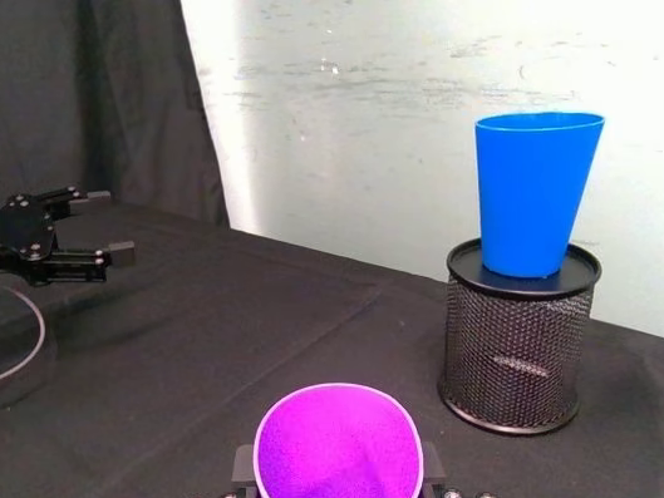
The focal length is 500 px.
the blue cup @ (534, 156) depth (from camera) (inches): 9.2
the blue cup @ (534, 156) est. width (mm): 49
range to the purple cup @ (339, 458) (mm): 171
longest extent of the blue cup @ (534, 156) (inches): 3.7
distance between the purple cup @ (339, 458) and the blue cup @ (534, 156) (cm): 17.0
